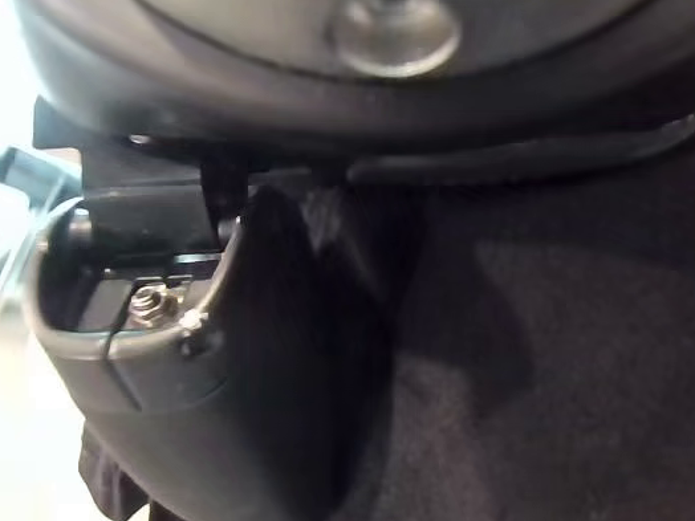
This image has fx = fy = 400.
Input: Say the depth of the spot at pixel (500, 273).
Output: Its depth is about 87 millimetres.
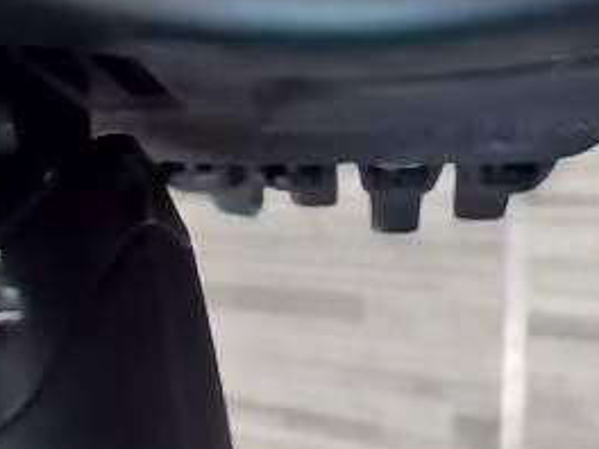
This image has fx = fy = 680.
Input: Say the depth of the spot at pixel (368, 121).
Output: Its depth is about 81 millimetres.
